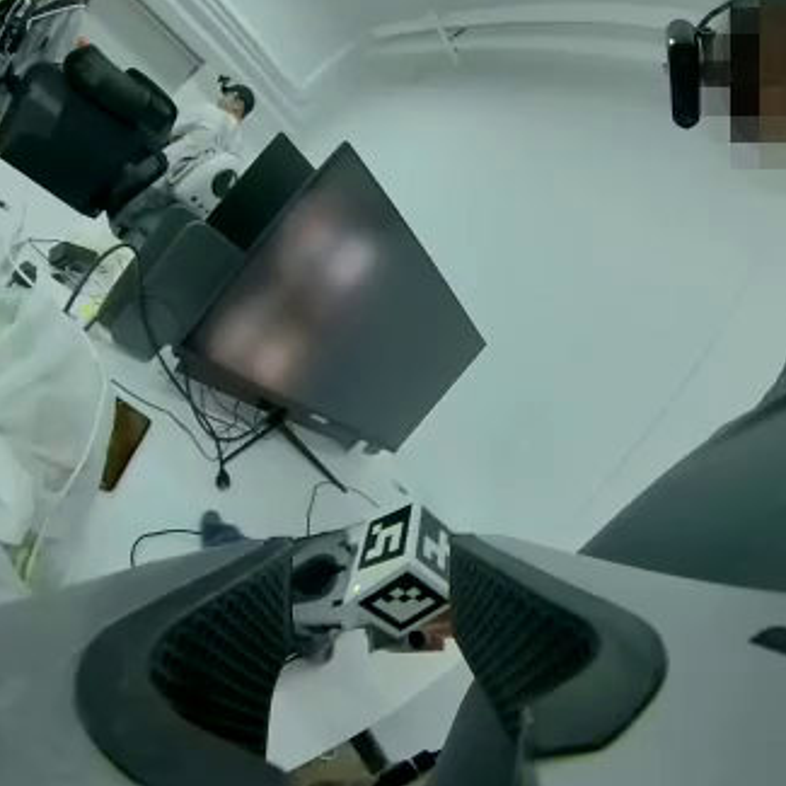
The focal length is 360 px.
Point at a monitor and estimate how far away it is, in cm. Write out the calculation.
Location: (337, 325)
Endpoints: (275, 407), (417, 239)
Span in the image = sqrt((417 - 275)^2 + (407 - 239)^2) = 220 px
Physical span: about 36.8 cm
Depth = focal length * physical span / span in the image = 360 * 36.8 / 220 = 60.2 cm
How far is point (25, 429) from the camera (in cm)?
16.4
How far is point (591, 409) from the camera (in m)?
1.084
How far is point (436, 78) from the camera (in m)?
2.310
